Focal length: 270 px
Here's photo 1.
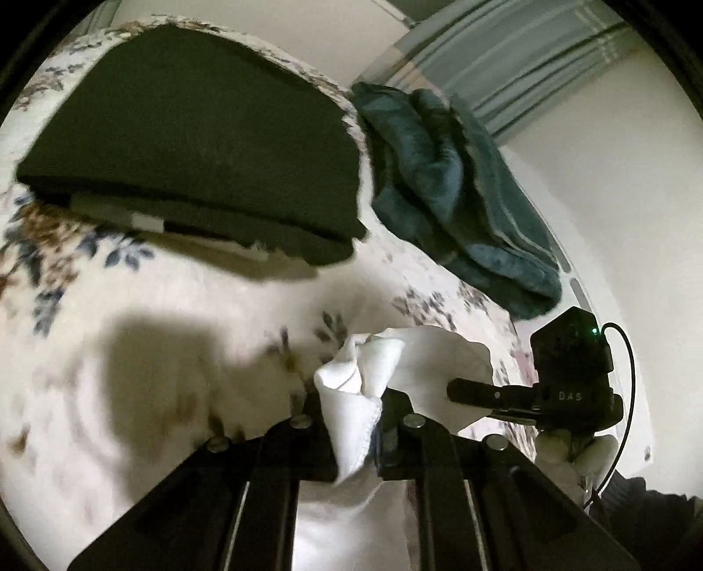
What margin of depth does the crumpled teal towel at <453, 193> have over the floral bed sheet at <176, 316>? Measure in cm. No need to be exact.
It's 25 cm deeper.
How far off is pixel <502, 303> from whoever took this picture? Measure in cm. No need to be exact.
Maybe 79 cm.
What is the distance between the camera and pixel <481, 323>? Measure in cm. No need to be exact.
65 cm, roughly.
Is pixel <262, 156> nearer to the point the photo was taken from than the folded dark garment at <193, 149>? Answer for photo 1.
No
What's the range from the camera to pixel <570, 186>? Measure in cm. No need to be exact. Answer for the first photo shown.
Somewhere near 91 cm.
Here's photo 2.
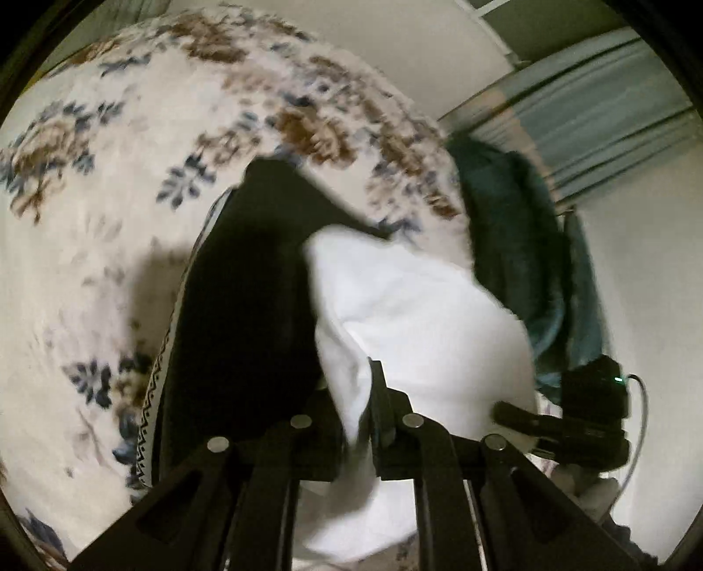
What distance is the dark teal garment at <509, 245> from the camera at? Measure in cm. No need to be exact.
I'd say 50 cm.
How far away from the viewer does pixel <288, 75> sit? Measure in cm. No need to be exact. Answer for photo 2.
39 cm, roughly.
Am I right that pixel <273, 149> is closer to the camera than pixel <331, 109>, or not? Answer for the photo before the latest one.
Yes
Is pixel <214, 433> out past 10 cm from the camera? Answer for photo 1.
Yes
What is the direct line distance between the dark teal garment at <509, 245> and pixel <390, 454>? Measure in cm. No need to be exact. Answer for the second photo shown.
roughly 56 cm
